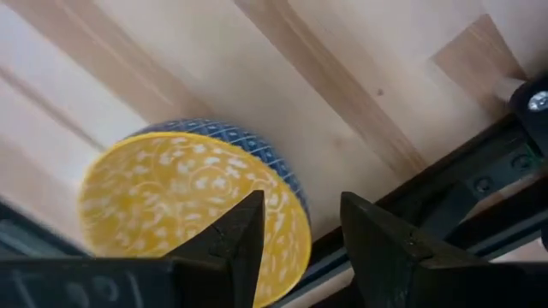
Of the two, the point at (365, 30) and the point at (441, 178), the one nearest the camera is the point at (365, 30).
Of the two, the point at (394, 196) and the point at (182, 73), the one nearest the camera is the point at (182, 73).
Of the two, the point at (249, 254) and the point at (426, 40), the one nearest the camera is the point at (249, 254).
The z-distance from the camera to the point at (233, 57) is 16.3 cm.
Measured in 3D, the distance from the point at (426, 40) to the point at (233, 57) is 11.0 cm.
